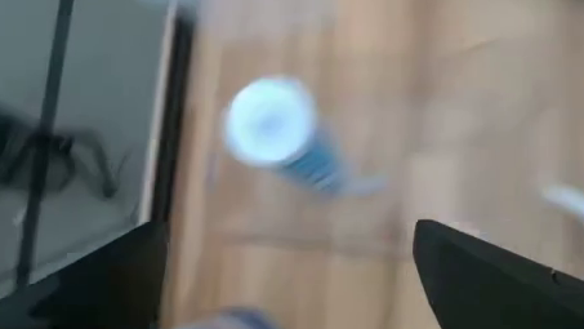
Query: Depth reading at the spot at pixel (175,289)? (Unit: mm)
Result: I'd estimate 453mm.
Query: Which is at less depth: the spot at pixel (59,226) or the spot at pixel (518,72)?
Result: It's the spot at pixel (518,72).
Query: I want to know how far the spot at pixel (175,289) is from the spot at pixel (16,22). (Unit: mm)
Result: Straight line: 1840mm.
